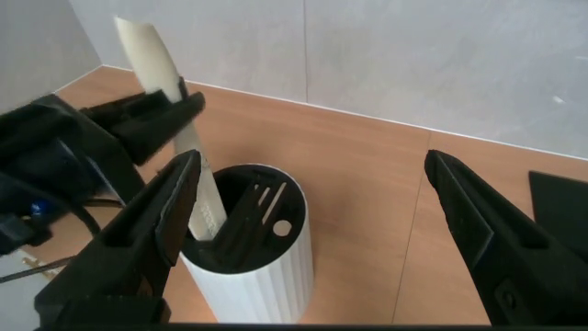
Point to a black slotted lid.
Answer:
(253,216)

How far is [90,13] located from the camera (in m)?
0.932

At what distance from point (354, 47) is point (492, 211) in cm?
62.7

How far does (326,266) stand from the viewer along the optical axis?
48.4 cm

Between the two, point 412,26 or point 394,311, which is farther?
point 412,26

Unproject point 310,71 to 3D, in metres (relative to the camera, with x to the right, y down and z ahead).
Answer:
(0.042, -0.231, 0.737)

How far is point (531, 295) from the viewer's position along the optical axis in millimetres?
71

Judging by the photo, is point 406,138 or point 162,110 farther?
point 406,138

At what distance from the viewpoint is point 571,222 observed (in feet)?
1.642

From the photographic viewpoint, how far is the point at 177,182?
0.337ft

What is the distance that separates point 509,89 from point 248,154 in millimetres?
550

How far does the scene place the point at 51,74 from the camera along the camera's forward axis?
93.7 cm

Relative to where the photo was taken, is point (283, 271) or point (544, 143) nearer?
point (283, 271)

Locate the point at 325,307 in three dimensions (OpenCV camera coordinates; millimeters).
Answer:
(46, 206, 437)

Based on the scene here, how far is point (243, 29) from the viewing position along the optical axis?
0.736 m

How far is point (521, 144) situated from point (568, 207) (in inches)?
6.62

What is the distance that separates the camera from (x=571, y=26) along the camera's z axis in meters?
0.481

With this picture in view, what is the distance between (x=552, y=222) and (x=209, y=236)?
0.556 meters
